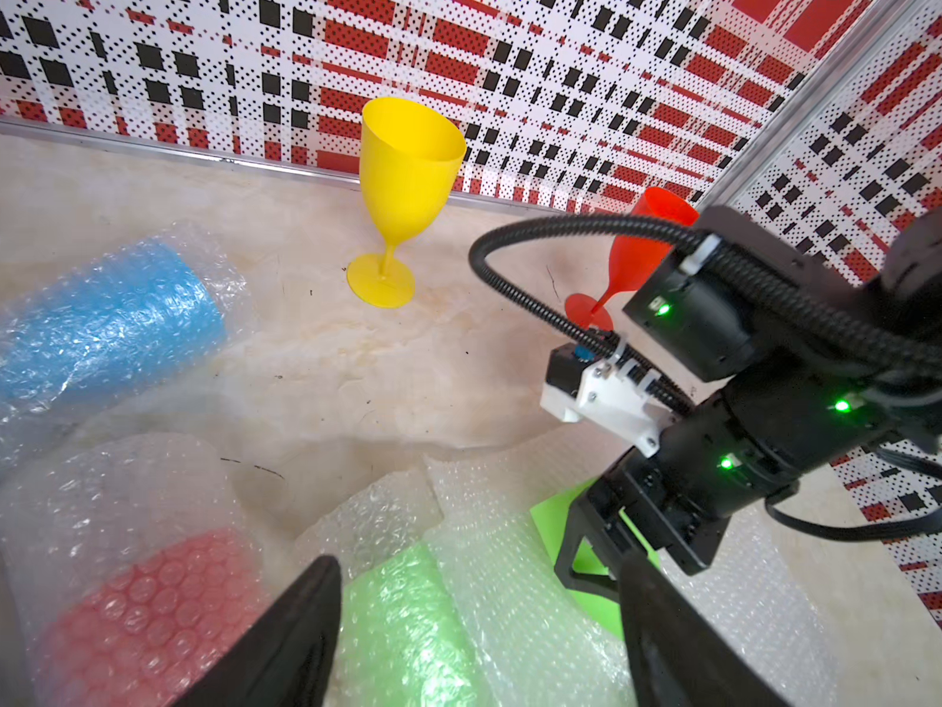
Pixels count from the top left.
How far must the end effector travel sideways and vertically to aim directly at the yellow goblet at (418, 126)?

Aligning the claw with the yellow goblet at (418, 126) in the end effector's frame takes 0.052 metres to the left and 0.095 metres up.

How far forward must the end effector still travel before its fingertips come level with the yellow goblet at (418, 126)?

In the pointing direction, the distance still to close between the jaws and the yellow goblet at (418, 126) is 0.334 metres.

